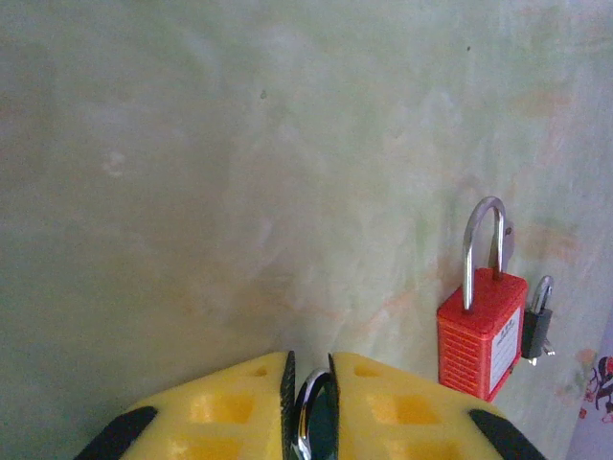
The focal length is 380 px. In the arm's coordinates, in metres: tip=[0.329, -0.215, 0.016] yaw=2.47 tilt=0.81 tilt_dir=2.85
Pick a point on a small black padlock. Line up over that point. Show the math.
Small black padlock: at (537, 316)
Going straight down, the gripper lands at: (301, 342)
Gap right in the image ≈ 0.183 m
Gap up in the image ≈ -0.050 m (as if seen from straight overhead; perspective puts the point's pixel above the landing spot)
Image right, in the arm's axes = (cos(yaw), sin(yaw)) = (cos(2.47), sin(2.47)) = (-0.783, 0.622)
Image up, in the arm's axes = (-sin(yaw), cos(yaw)) = (-0.622, -0.783)
Move = gap right × image right + gap up × image up = 0.183 × (-0.783, 0.622) + (-0.050) × (-0.622, -0.783) = (-0.112, 0.153) m
Target = tip + move = (0.329, -0.215) + (-0.112, 0.153) = (0.217, -0.062) m
Length of the move = √((-0.112)² + 0.153²) = 0.190 m
Lined up already (within 0.02 m)? 0.190 ≥ 0.02, so no
